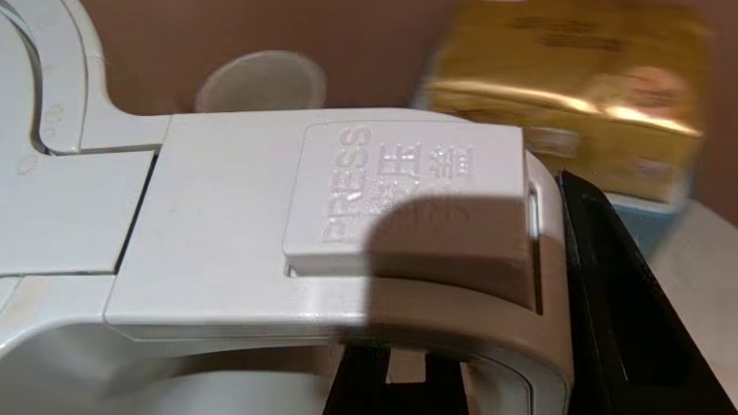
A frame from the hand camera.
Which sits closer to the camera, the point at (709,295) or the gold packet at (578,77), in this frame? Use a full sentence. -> Looking at the point at (709,295) and the gold packet at (578,77), what sits nearer the lens is the gold packet at (578,77).
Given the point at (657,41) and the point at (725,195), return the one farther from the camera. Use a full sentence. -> Comparing the point at (725,195) and the point at (657,41), the more distant object is the point at (725,195).
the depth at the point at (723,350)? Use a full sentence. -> The point at (723,350) is at a depth of 13.9 inches.
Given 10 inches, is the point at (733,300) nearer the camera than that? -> no
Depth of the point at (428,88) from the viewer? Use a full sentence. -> The point at (428,88) lies at roughly 12.0 inches from the camera.
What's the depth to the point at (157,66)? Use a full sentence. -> From the viewpoint of this photo, the point at (157,66) is 18.7 inches away.
